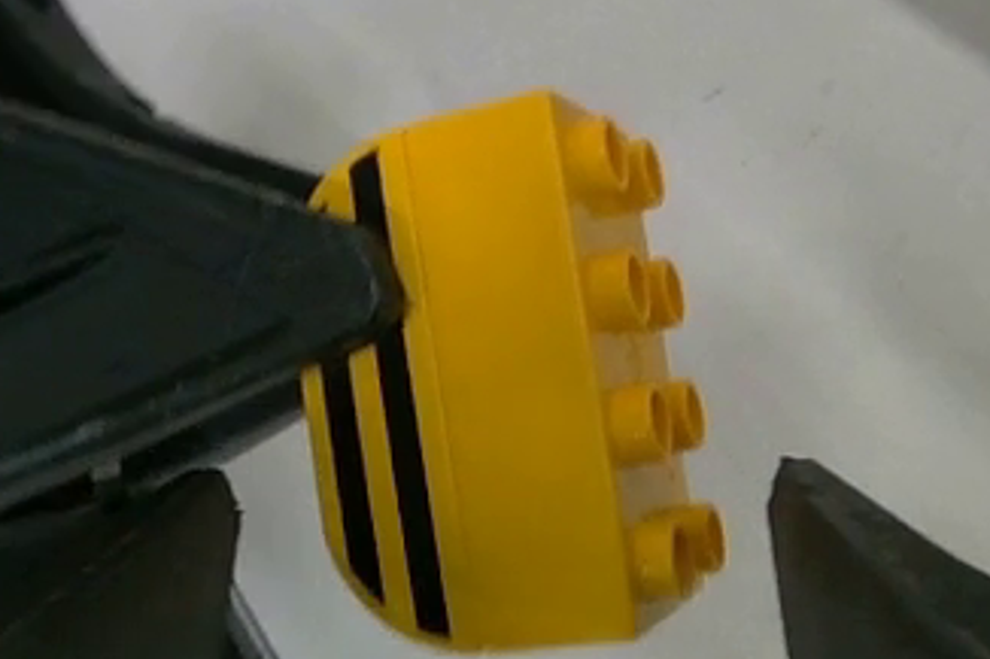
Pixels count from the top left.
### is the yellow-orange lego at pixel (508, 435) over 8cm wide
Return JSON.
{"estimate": false}

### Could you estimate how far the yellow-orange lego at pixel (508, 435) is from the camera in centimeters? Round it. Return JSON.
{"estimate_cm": 14}

